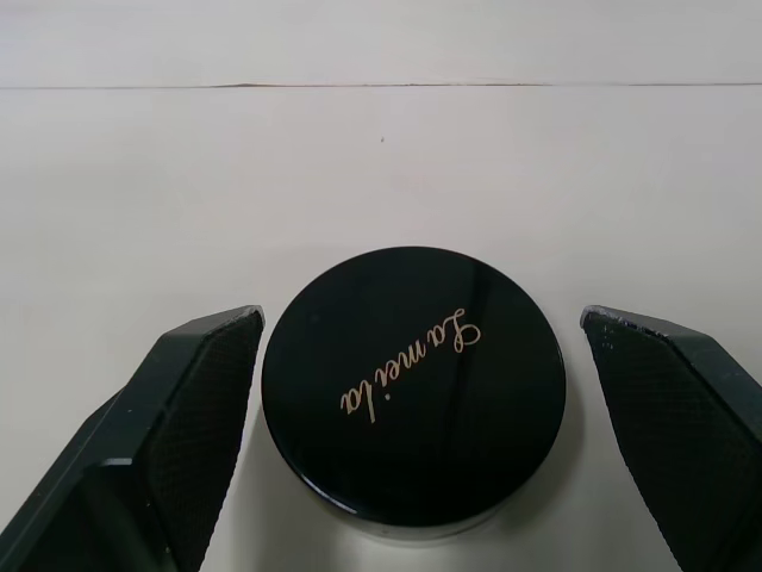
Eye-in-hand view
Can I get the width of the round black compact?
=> Around 52mm
